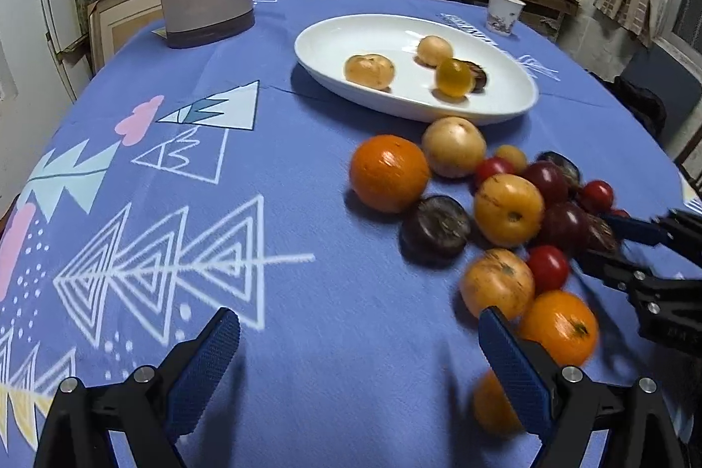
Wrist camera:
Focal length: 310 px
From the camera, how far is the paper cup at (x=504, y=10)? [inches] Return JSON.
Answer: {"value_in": 17.2}
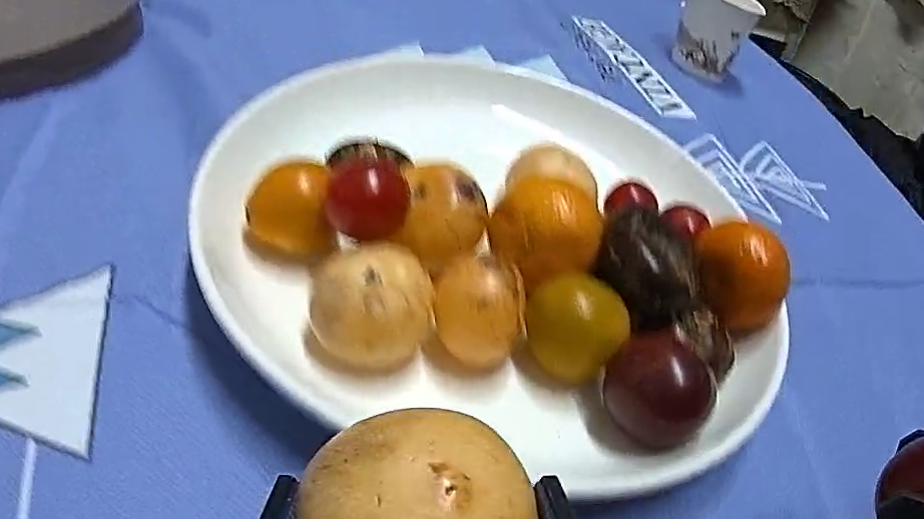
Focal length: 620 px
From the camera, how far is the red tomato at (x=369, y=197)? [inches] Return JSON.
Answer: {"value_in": 8.2}
